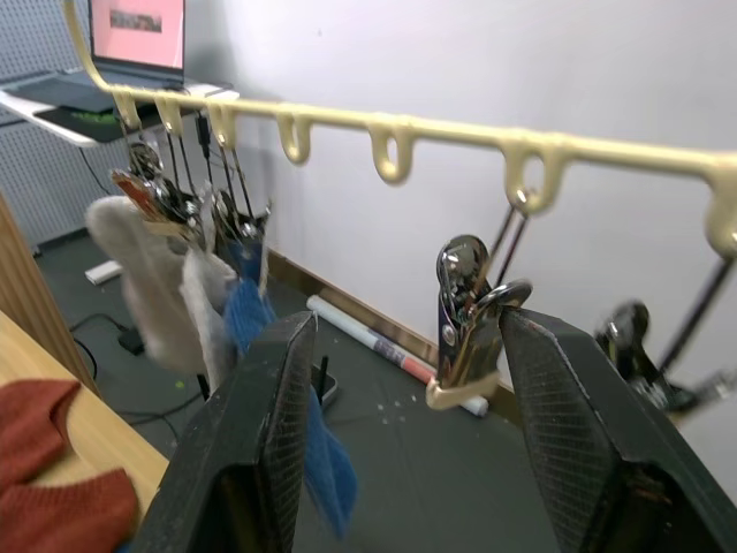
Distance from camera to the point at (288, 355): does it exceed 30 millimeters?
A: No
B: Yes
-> B
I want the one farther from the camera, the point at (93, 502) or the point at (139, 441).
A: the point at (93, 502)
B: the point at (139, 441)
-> B
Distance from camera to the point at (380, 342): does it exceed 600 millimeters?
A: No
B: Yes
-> B
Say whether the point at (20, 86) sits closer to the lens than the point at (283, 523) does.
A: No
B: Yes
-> A
